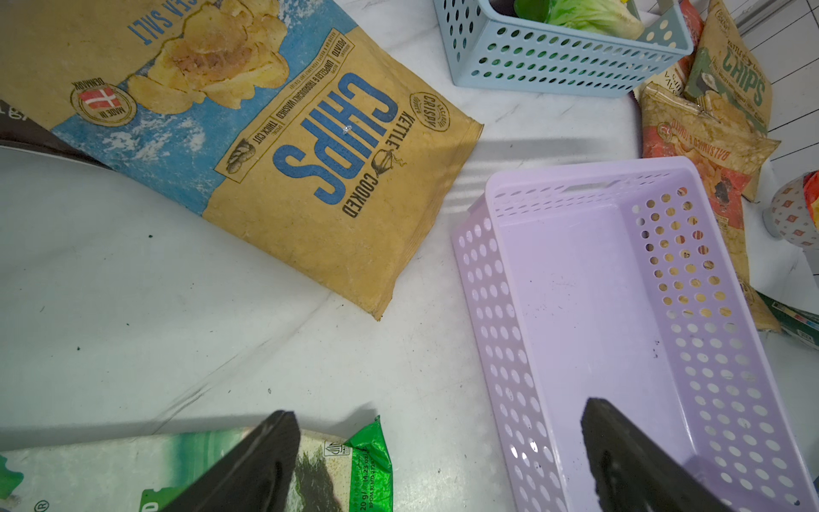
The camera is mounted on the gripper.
Keeping the lilac basket near x=610, y=310 where it is, which way must the blue-label CHIPS bag near x=245, y=103 be moved to reach it, right or left?
right
Horizontally in the image, is the blue-label CHIPS bag near x=245, y=103 on the left or the right of the blue basket near x=504, y=52?
left
In the picture, does the path from the blue-label CHIPS bag near x=245, y=103 to the lilac basket near x=610, y=310 go down or up?
down
Within the camera frame, is the blue basket near x=504, y=52 situated up or down from the lilac basket near x=610, y=310?
up
If the gripper were moved 30 cm forward, would its fingertips stop short of the lilac basket near x=610, y=310? True or false?
false
Which is it for the lilac basket near x=610, y=310 to reach the blue-label CHIPS bag near x=245, y=103: farther from the camera, or closer to it?
closer
